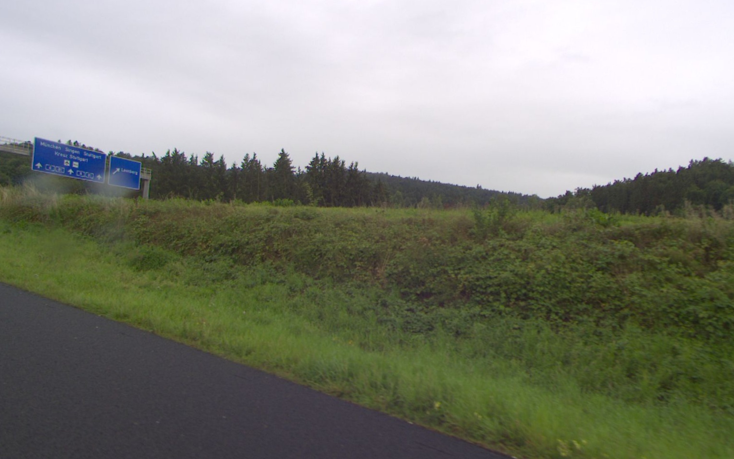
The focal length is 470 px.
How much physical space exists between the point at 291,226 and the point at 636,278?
27.9 ft

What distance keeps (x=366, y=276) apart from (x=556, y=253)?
416cm

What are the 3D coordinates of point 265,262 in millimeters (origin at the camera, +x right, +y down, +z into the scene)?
(-2697, 854, 12714)

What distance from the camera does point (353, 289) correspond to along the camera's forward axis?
33.8 feet

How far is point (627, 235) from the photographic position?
9.65 m

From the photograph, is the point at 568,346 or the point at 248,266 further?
the point at 248,266

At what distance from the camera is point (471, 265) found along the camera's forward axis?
9713mm

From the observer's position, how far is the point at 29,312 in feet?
23.8

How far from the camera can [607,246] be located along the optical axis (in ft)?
29.9

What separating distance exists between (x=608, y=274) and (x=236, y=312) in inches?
276

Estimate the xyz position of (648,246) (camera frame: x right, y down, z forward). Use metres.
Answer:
(5.65, 0.33, 9.19)

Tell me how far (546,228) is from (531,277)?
7.14ft

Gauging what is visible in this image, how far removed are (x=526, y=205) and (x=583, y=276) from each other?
8538 millimetres

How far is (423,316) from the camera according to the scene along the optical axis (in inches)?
360

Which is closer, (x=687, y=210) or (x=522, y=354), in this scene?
(x=522, y=354)

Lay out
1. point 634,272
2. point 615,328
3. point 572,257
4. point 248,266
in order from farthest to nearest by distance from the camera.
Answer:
1. point 248,266
2. point 572,257
3. point 634,272
4. point 615,328

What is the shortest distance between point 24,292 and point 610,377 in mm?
10176

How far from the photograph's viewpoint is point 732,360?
621 centimetres

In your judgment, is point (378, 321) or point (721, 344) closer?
point (721, 344)

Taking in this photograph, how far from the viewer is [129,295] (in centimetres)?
950

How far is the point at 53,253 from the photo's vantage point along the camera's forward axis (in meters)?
15.7

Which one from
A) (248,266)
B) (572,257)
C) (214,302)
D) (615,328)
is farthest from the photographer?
(248,266)

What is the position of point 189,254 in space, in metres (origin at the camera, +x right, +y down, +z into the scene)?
(-5.15, 0.73, 14.09)
